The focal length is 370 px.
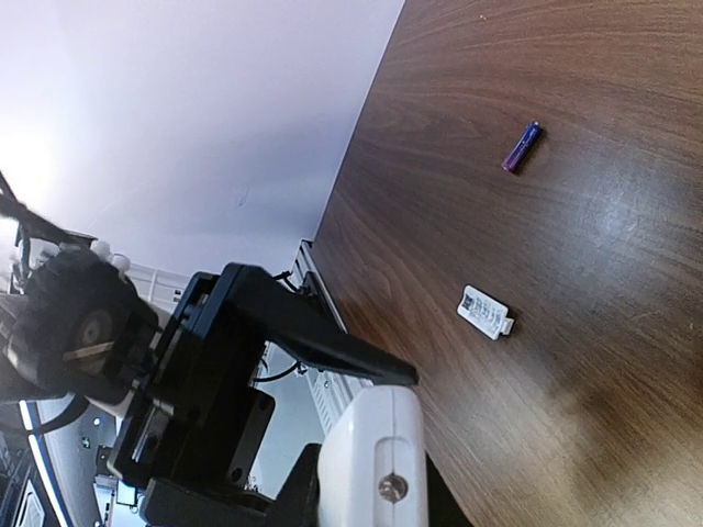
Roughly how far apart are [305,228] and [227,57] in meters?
0.362

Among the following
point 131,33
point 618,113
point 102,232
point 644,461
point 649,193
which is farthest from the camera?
point 102,232

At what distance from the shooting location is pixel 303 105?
632 millimetres

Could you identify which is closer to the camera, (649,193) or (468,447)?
(649,193)

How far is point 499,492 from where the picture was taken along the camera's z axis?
0.204 meters

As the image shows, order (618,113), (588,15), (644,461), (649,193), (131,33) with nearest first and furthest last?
(644,461) < (649,193) < (618,113) < (588,15) < (131,33)

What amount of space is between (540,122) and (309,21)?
0.511m

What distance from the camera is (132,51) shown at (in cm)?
50.0

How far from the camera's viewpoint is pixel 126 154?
0.572 meters

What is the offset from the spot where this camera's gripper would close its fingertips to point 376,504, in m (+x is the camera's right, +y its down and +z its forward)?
(0.002, -0.013, -0.038)

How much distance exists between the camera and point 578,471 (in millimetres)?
160

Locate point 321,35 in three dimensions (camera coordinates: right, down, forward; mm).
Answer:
(-64, -406, 585)

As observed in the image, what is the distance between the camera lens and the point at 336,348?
0.134m

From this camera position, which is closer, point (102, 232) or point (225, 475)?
point (225, 475)

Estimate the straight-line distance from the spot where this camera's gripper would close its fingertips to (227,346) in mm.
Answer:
78

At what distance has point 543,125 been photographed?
24.1 centimetres

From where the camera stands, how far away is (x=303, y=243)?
2.405 feet

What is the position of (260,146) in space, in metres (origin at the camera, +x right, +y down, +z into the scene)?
(-0.174, -0.209, 0.642)

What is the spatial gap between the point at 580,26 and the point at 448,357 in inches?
11.28

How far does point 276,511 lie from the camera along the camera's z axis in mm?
61

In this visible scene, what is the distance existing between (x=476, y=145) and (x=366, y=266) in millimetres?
209

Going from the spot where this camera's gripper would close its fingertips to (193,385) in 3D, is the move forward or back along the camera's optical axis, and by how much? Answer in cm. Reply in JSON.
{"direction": "forward", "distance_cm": 3.8}

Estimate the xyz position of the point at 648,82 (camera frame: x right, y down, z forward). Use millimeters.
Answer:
(178, -109, 160)

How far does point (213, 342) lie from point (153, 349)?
1.16 inches

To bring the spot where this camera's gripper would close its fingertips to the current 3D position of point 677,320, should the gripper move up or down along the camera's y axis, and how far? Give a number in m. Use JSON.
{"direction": "up", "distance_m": 0.026}

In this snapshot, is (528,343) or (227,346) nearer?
(227,346)

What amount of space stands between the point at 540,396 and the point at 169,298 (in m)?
0.428
